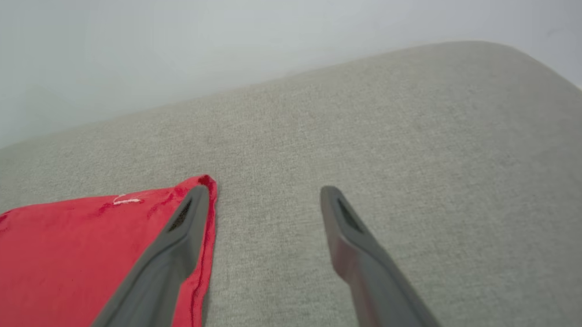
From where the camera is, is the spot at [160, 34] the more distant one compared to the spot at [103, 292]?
Yes
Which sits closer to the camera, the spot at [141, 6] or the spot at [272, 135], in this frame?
The spot at [272, 135]
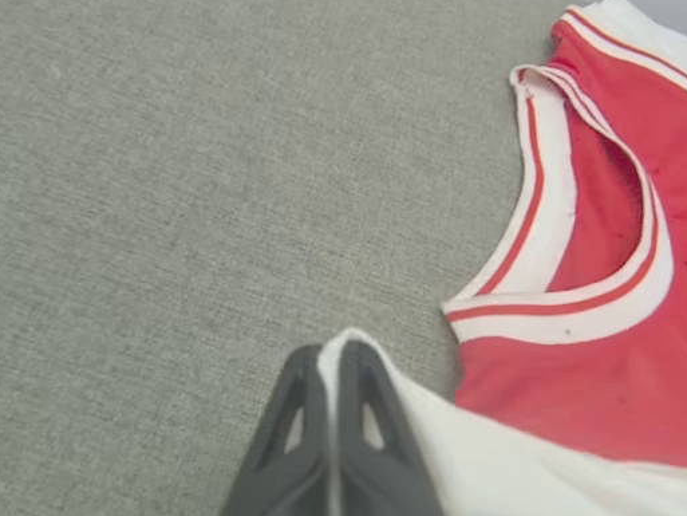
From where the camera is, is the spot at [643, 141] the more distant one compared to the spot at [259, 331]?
Yes
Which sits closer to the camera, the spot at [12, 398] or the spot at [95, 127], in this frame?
The spot at [12, 398]
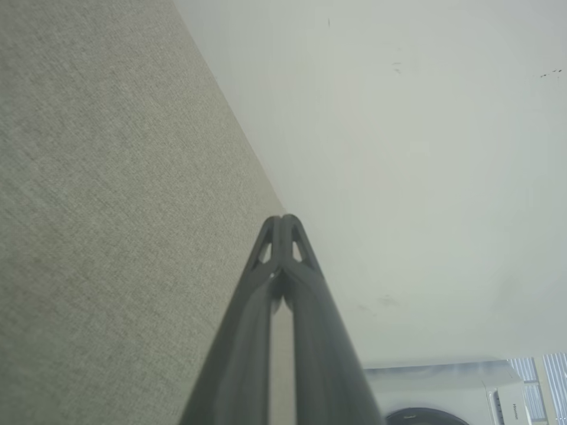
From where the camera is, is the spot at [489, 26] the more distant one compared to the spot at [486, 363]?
No
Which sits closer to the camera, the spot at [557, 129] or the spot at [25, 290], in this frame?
The spot at [25, 290]
